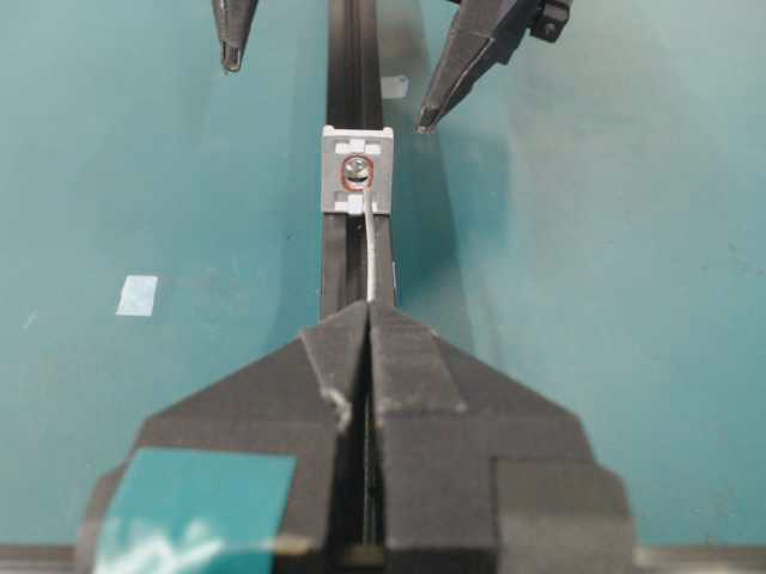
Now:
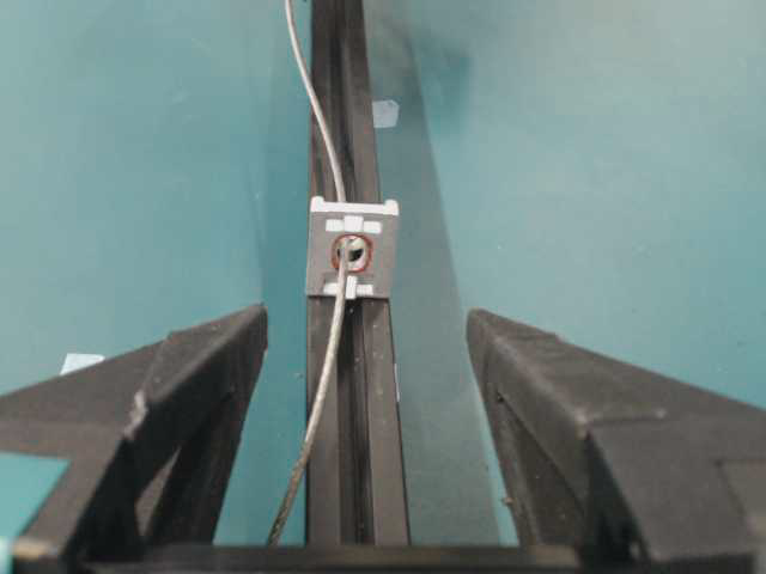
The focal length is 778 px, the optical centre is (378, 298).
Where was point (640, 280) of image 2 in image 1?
[618, 217]
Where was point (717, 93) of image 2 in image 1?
[699, 63]
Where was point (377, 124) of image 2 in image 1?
[387, 94]
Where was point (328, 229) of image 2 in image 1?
[337, 151]
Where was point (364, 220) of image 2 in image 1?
[366, 143]
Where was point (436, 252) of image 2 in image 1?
[438, 197]
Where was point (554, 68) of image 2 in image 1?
[550, 45]
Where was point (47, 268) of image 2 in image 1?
[107, 211]
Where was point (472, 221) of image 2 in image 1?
[470, 172]
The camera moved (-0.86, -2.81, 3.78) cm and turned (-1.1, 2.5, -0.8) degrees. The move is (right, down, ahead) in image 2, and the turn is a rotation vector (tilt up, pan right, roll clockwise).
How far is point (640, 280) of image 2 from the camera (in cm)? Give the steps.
Same point in image 1: (618, 217)
Lens distortion: small
Corrected for the turn = (618, 217) rotated by (1.1, -2.5, 0.8) degrees = (583, 206)
Shift in y = 206 - 280 = -74 px
Pixels from centre = 206 - 298 = -92 px
Depth = (focal length · move down - pixels from centre · move ahead) / shift = (778 · (-2.81) - (-92) · 3.78) / (-74) = (-2186.18 - (-347.76)) / (-74) = -1838.42 / (-74) = 24.8 cm
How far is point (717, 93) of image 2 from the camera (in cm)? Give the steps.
Same point in image 1: (699, 63)
Lens distortion: small
Corrected for the turn = (699, 63) rotated by (1.1, -2.5, 0.8) degrees = (665, 55)
Shift in x = 665 - 717 = -52 px
Pixels from centre = 665 - 378 = 287 px
Depth = (focal length · move right - pixels from centre · move ahead) / shift = (778 · (-0.86) - 287 · 3.78) / (-52) = (-669.08 - 1084.86) / (-52) = -1753.94 / (-52) = 33.7 cm
